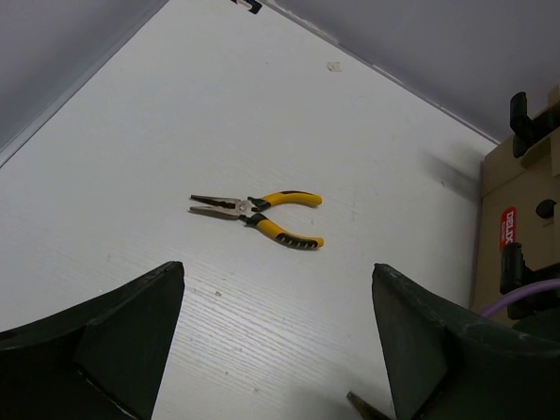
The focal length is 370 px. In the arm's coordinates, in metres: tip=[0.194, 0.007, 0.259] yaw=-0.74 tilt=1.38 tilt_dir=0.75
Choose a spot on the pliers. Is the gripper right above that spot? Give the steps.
Pliers: pixel (247, 209)
Where the gripper would land: (184, 357)
Gap right in the image ≈ 0.047 m
Gap up in the image ≈ 0.168 m
Image right, in the arm's axes = (cos(yaw), sin(yaw)) = (cos(-0.74), sin(-0.74)) = (0.738, -0.674)
Image up, in the arm's axes = (-sin(yaw), cos(yaw)) = (0.674, 0.738)
Move = gap right · image right + gap up · image up = 0.047 · (0.738, -0.674) + 0.168 · (0.674, 0.738) = (0.148, 0.092) m
Target = tip + move = (0.194, 0.007) + (0.148, 0.092) = (0.342, 0.099) m
Length of the move = √(0.148² + 0.092²) = 0.174 m
Lined up (within 0.02 m)? 0.174 ≥ 0.02, so no
